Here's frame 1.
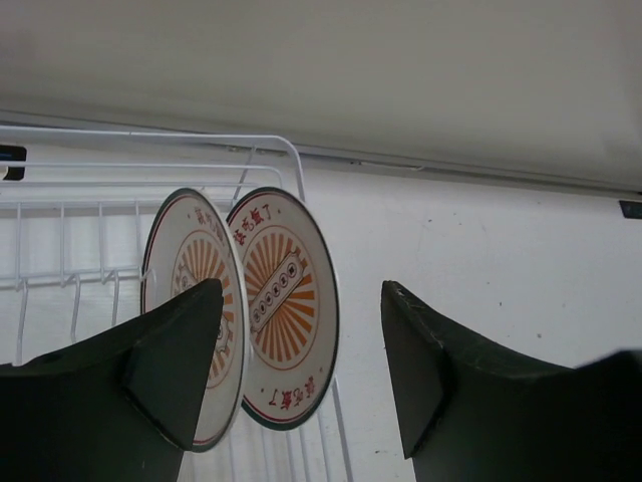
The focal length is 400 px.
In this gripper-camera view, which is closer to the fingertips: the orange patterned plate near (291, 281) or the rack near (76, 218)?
The orange patterned plate.
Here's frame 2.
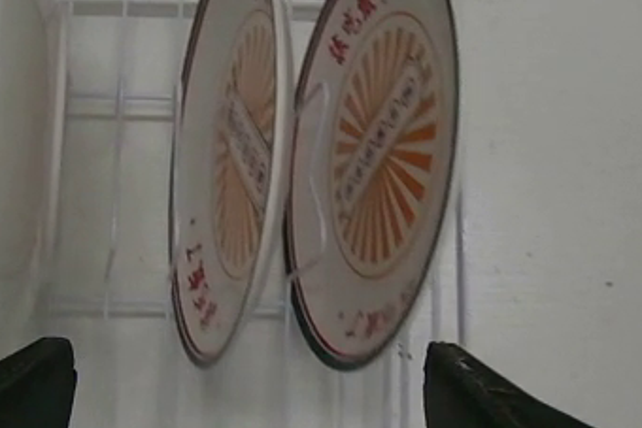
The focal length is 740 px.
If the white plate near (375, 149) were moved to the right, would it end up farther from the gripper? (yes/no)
Yes.
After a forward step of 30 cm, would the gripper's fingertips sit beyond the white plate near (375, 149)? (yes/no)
Yes.
